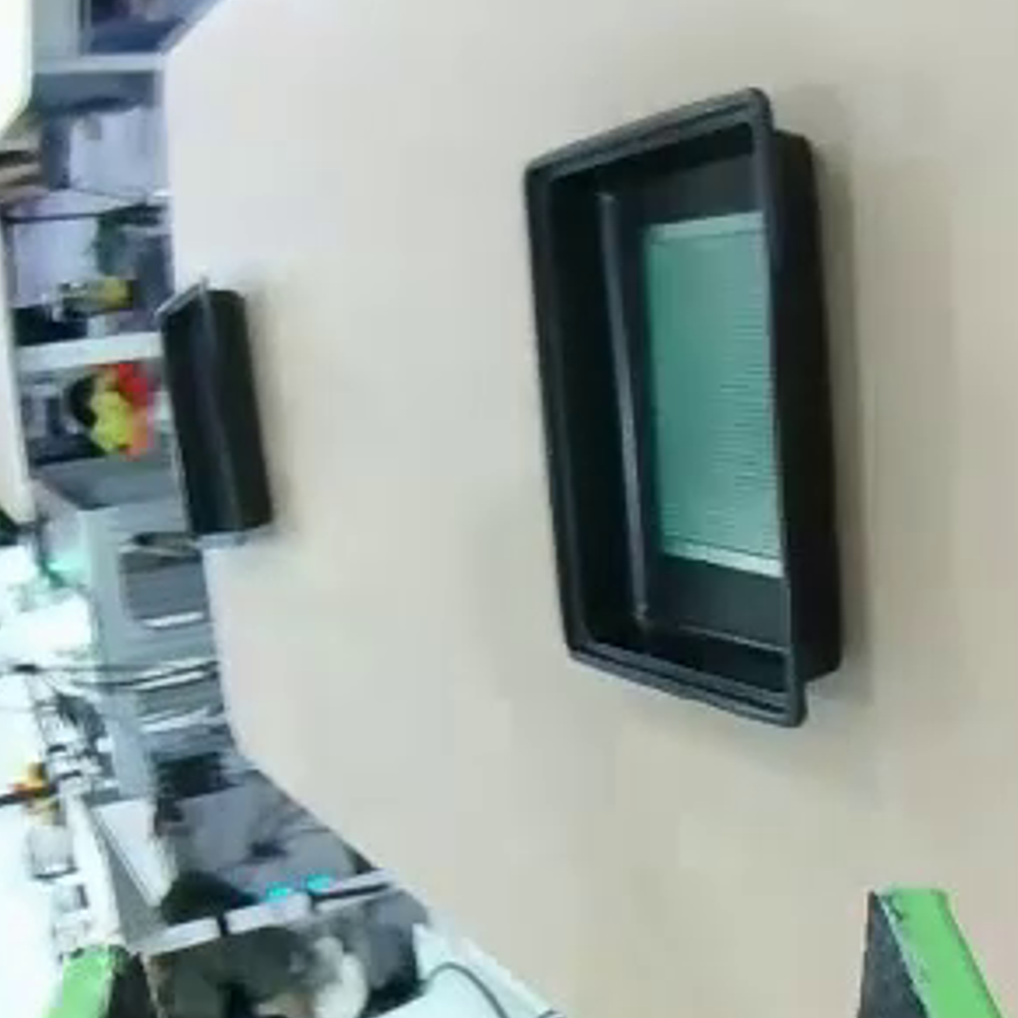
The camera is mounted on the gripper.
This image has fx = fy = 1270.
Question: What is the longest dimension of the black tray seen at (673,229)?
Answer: 19.3 cm

